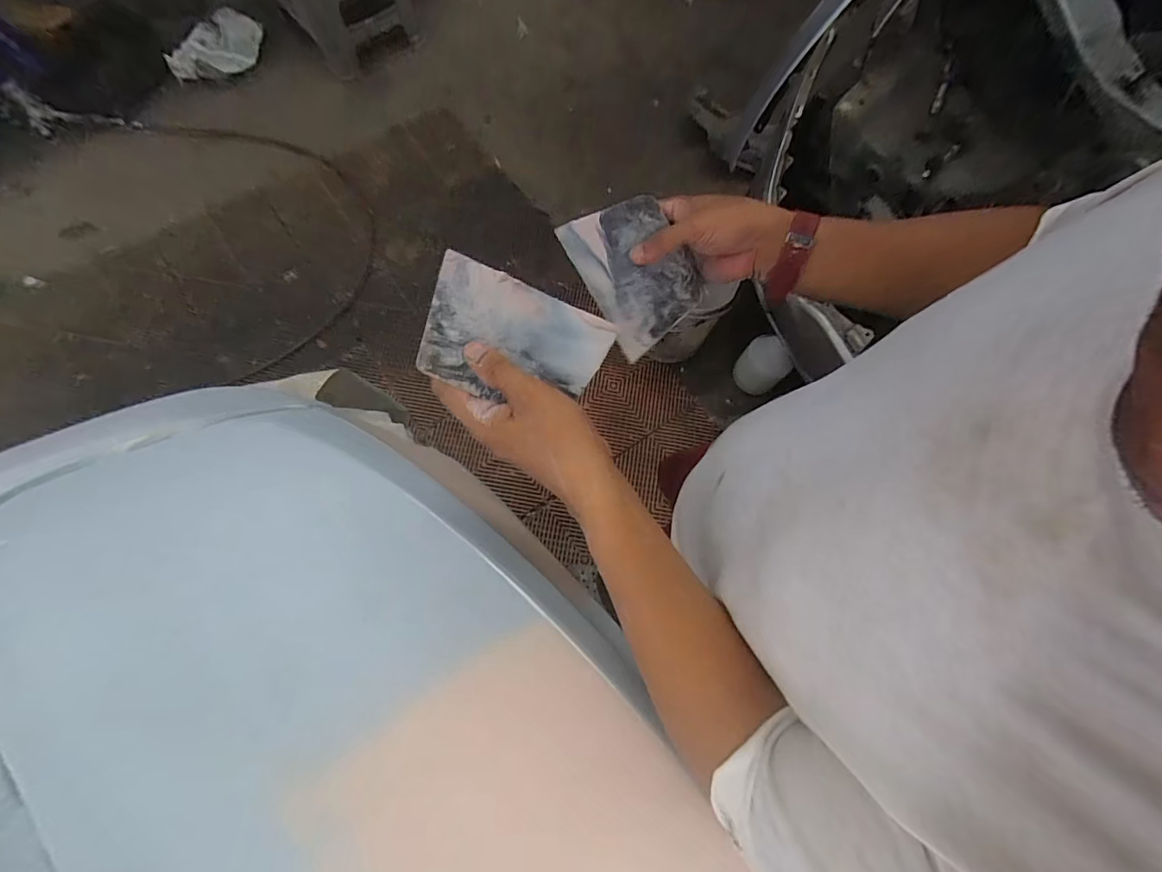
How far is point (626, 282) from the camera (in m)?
0.472
